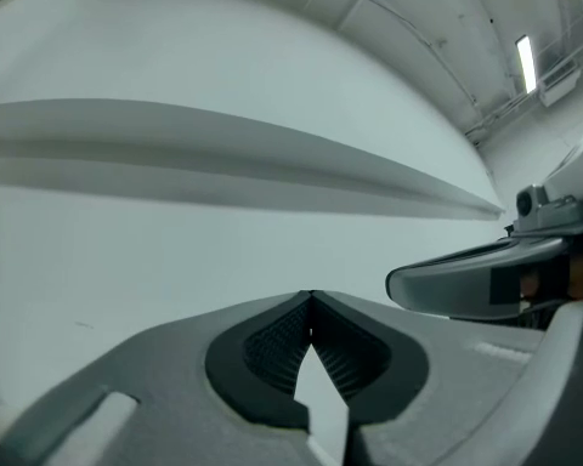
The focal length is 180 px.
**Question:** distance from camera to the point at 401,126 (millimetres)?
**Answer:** 729

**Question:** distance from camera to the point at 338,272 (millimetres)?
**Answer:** 531

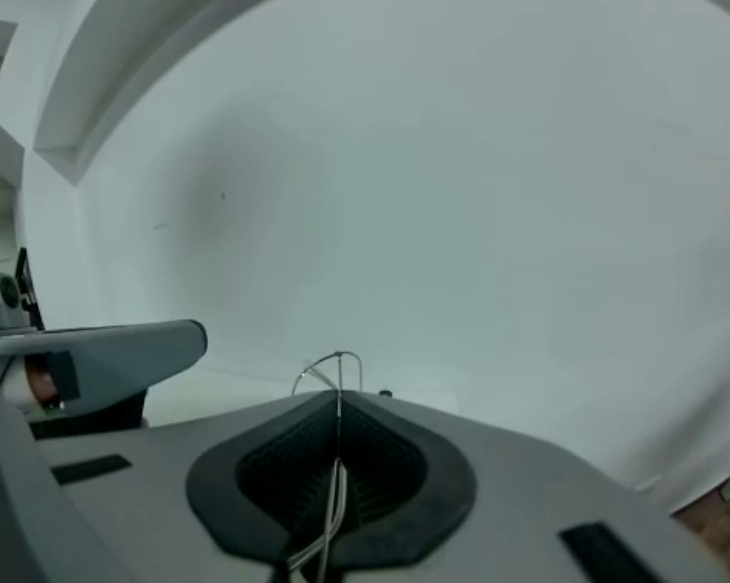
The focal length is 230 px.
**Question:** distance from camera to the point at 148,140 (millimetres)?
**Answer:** 280

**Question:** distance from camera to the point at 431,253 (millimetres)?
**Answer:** 236

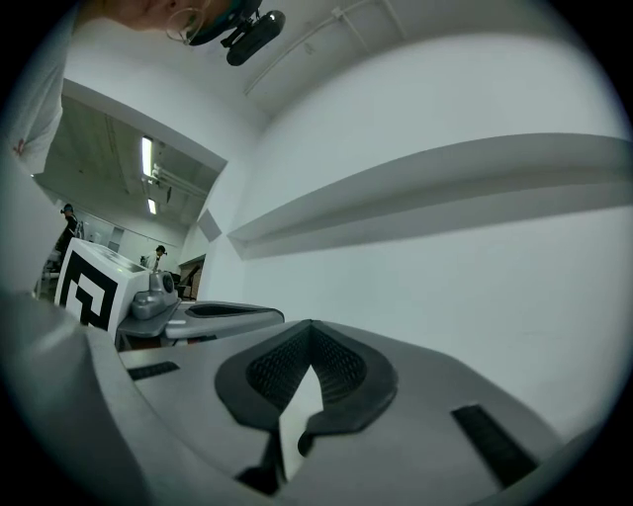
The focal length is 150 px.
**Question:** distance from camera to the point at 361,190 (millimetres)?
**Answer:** 454

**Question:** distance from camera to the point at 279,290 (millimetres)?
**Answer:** 689

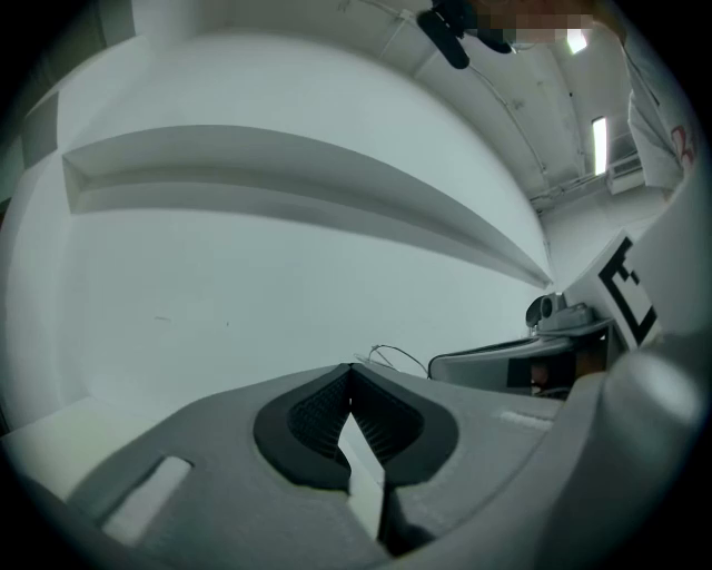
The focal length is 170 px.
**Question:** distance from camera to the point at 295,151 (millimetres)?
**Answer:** 355

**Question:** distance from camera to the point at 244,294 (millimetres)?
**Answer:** 359

